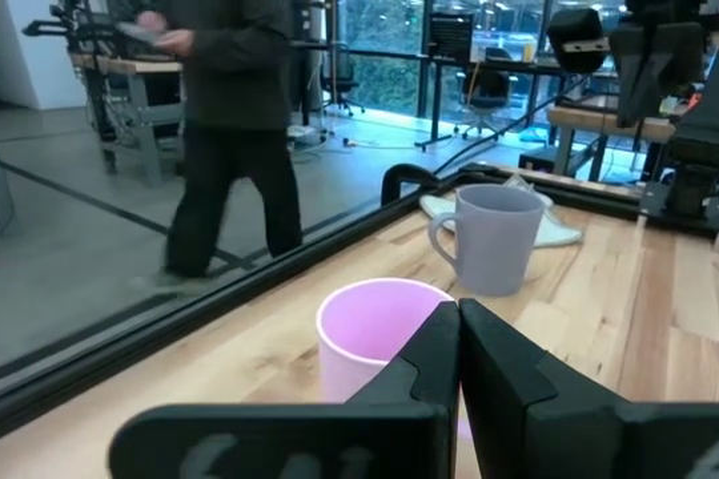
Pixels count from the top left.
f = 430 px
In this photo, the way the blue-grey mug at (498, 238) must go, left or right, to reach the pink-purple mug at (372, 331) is left.
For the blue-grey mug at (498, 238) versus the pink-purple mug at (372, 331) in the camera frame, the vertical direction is up.
